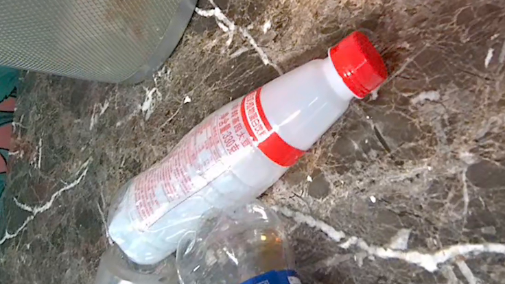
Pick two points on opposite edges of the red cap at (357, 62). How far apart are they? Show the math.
True size ≈ 2.9 cm
Edge pixels: (342, 41), (377, 88)
Apparent size = √((377 - 342)² + (88 - 41)²) = 59 px
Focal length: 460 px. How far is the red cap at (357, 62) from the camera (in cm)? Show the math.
Distance from the camera = focal length · true size / apparent size = 460 · 2.9 / 59 = 22.6 cm
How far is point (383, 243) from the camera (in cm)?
23.7
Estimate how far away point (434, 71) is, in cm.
23.5
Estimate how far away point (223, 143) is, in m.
0.261
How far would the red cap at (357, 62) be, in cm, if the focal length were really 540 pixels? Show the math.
Distance from the camera = focal length · true size / apparent size = 540 · 2.9 / 59 = 26.5 cm
